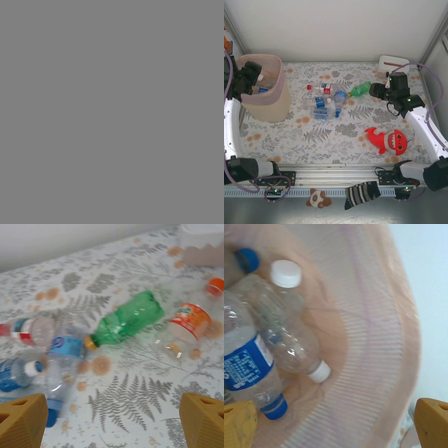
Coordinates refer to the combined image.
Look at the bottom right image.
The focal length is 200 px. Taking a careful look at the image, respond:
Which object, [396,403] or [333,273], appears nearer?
[396,403]

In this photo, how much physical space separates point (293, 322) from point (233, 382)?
0.10 meters

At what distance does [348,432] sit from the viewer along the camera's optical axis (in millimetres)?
210

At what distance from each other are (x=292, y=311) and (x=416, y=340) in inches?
6.29

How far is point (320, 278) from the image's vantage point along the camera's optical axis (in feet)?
0.89

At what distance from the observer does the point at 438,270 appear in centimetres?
46.4

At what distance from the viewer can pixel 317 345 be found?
0.886ft

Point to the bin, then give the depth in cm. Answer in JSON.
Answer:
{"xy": [374, 340], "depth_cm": 27.2}

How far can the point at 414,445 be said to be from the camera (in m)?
0.70

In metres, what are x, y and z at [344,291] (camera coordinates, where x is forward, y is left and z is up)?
(0.265, -0.011, 0.059)

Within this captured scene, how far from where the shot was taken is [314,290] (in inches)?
11.29

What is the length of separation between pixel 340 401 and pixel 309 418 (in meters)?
0.04

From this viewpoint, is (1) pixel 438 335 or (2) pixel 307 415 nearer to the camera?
(2) pixel 307 415

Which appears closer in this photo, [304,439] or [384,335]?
[304,439]

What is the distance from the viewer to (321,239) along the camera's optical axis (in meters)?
0.22

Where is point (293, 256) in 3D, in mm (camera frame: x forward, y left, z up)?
(259, 56, 104)

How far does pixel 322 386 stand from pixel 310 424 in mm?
57

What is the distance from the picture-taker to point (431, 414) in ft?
0.26
